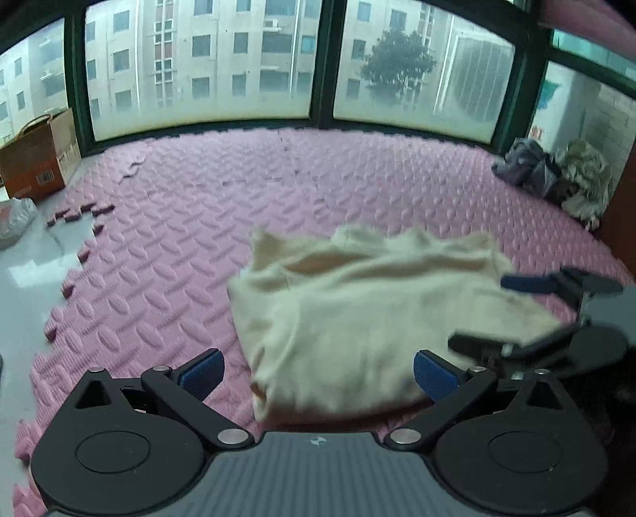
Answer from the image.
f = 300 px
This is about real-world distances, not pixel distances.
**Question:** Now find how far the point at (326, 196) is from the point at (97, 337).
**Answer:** about 31.3 cm

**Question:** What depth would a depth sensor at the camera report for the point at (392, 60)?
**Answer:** about 57.7 cm

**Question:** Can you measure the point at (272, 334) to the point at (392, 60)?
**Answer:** about 74.1 cm

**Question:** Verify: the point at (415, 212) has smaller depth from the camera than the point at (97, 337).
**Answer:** no

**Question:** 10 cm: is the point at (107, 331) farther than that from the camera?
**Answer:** yes

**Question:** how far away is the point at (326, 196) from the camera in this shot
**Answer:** about 38.0 cm

